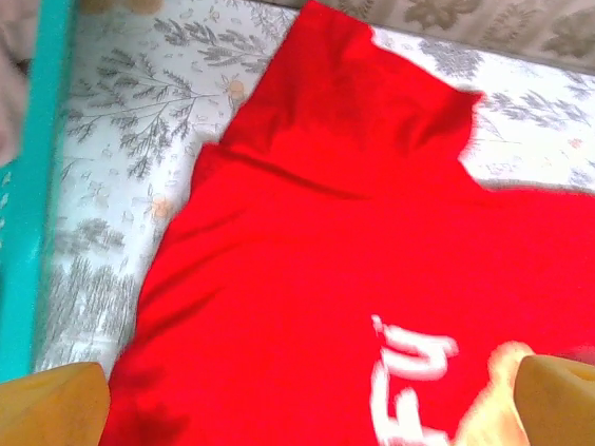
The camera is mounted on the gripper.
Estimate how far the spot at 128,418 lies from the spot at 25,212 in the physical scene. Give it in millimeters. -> 140mm
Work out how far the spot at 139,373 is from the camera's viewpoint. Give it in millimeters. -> 245mm
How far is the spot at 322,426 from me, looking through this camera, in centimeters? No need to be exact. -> 26cm
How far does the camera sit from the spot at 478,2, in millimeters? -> 350mm
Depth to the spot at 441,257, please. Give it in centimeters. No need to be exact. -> 31cm
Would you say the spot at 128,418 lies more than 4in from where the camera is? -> yes
